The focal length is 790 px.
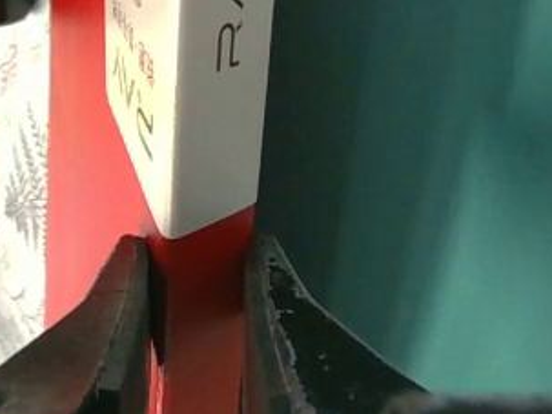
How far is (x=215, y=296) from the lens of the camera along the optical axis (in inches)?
5.21

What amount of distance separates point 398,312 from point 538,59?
7.2 centimetres

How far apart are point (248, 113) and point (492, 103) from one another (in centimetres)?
6.7

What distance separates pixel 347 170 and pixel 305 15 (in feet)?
0.139

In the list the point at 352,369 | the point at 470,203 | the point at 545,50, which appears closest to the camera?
the point at 352,369

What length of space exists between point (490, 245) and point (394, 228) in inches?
1.11

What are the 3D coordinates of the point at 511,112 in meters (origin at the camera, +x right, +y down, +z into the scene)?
(0.047, -0.019, 0.162)

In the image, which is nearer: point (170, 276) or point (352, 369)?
point (352, 369)

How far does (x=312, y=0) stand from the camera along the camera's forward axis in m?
0.203

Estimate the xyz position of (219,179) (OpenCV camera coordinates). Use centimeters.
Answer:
(-0.9, -0.4, 12.3)

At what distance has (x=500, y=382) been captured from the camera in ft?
0.576

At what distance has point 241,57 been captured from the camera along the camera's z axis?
115 millimetres

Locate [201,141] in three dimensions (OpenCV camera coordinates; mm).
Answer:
(-11, -10, 118)

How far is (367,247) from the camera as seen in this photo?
0.203 metres

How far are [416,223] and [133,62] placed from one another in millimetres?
81

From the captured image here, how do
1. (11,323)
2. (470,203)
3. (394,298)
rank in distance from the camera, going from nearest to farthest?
(470,203)
(394,298)
(11,323)

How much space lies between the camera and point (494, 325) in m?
0.174

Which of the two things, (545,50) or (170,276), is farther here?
(545,50)

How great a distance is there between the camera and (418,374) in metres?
0.194

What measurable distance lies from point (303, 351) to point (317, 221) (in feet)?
0.419

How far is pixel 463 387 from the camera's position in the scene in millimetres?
183

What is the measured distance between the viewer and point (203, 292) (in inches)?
5.15

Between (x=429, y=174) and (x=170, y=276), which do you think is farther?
(x=429, y=174)
